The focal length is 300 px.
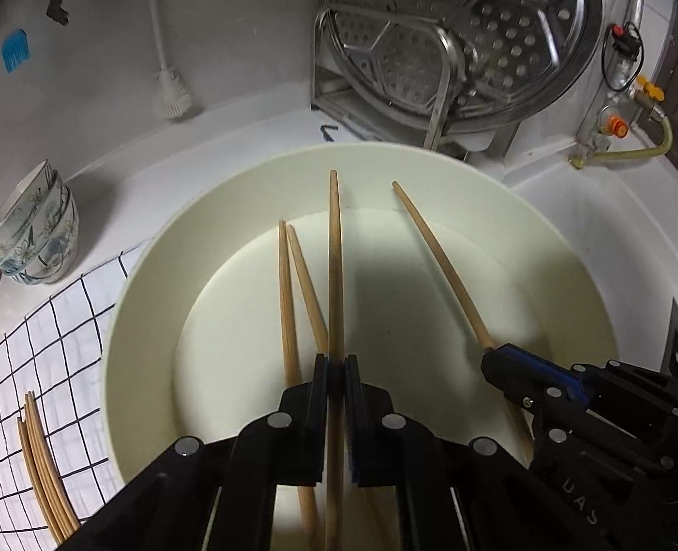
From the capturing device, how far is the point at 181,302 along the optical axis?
0.167 meters

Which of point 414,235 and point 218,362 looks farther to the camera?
point 414,235

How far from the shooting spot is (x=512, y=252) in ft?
0.660

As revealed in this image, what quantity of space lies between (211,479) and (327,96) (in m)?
0.430

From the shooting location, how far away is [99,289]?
191mm

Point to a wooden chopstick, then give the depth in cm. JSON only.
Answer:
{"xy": [334, 265], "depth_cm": 16.8}

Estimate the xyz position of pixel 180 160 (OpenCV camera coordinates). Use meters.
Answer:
(-0.195, -0.145, 0.308)

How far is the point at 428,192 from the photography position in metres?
0.215

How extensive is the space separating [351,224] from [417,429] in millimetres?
172

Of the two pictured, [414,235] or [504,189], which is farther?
[414,235]

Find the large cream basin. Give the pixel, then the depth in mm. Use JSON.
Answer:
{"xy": [142, 274], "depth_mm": 131}

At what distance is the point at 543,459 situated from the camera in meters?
0.065

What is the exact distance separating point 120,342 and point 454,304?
20.2 cm

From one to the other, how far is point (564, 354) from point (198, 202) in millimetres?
264

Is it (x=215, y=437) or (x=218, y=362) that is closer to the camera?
(x=215, y=437)

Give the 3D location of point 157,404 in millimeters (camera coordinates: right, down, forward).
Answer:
(-100, 70, 128)

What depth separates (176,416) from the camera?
14.0 cm

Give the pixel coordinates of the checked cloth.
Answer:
[7,390]

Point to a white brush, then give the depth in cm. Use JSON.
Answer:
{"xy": [169, 94], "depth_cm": 24.6}

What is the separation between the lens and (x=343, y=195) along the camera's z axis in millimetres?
220

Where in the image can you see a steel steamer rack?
(457,46)

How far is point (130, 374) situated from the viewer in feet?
0.378
